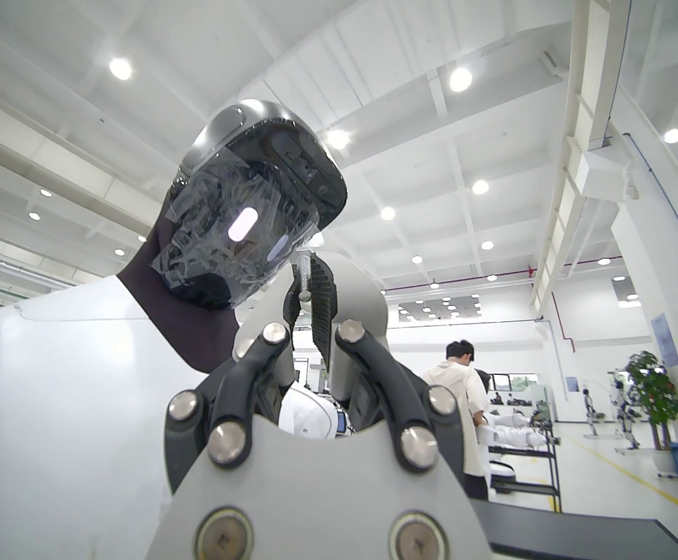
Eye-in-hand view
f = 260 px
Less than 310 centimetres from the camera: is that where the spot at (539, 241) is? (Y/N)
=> N
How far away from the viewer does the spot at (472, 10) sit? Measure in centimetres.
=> 201.4 centimetres
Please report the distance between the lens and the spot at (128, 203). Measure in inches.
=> 155.1 inches
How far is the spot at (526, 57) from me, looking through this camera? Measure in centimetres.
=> 247.5 centimetres
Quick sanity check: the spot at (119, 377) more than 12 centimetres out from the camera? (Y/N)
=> Y
